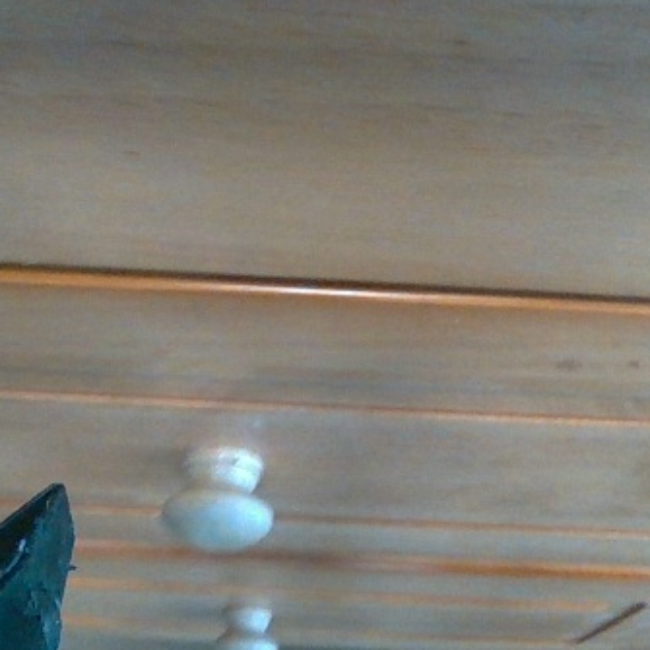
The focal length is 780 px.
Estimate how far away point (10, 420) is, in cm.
16.6
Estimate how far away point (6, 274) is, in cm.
12.1
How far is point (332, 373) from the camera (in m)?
0.142
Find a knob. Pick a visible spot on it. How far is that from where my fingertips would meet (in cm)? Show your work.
Where the fingertips would meet: at (368, 505), depth ≈ 10.0 cm
Knob: at (214, 515), depth ≈ 17.0 cm
Forward = object depth - fingertip depth = 17.0 - 10.0 = 7.0 cm
Right of the fingertips ≈ -2.8 cm
Down from the fingertips ≈ 1.8 cm
Total distance = √(forward² + right² + down²) = √(7.0² + (-2.8)² + 1.8²) = 7.8 cm
